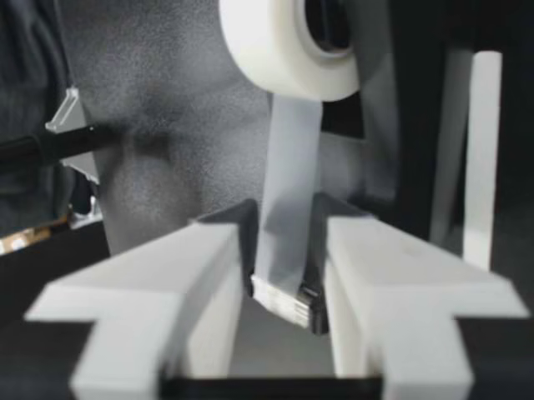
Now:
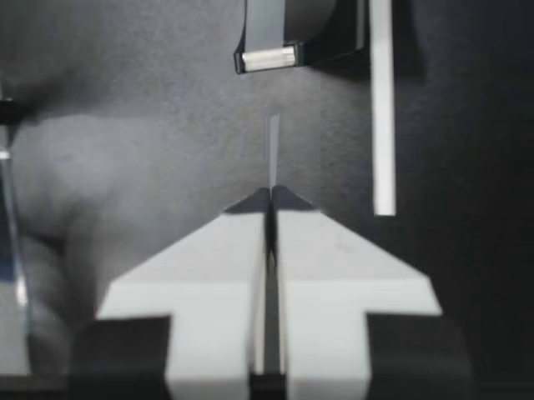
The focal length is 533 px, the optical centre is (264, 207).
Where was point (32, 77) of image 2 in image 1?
[105, 111]
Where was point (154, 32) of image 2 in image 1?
[208, 110]
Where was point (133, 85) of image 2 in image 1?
[191, 158]
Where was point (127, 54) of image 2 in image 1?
[183, 123]
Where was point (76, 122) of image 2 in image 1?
[145, 172]
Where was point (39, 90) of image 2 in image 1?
[112, 127]
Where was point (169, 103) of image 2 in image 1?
[225, 192]
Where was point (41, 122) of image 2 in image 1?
[117, 158]
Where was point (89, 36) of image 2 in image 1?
[149, 89]
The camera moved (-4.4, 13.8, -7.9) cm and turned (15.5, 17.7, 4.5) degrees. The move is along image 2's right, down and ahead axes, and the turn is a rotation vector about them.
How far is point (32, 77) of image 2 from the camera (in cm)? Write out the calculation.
Same point in image 1: (105, 111)
Lens distortion: small
Corrected for the turn = (105, 111) rotated by (-15.5, -17.7, -4.5) degrees = (-100, 276)
Shift in y = 276 − 77 = 199 px
Pixels from centre = 276 − 207 = 69 px
Depth = (focal length × move down − pixels from centre × move ahead) ÷ shift = (533 × 13.8 − 69 × (-7.9)) ÷ 199 = (7355.4 − (-545.1)) ÷ 199 = 7900.5 ÷ 199 = 39.7 cm
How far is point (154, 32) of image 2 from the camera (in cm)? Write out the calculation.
Same point in image 1: (208, 110)
Lens distortion: small
Corrected for the turn = (208, 110) rotated by (-15.5, -17.7, -4.5) degrees = (29, 266)
Shift in y = 266 − 32 = 234 px
Pixels from centre = 266 − 207 = 59 px
Depth = (focal length × move down − pixels from centre × move ahead) ÷ shift = (533 × 13.8 − 59 × (-7.9)) ÷ 234 = (7355.4 − (-466.1)) ÷ 234 = 7821.5 ÷ 234 = 33.4 cm
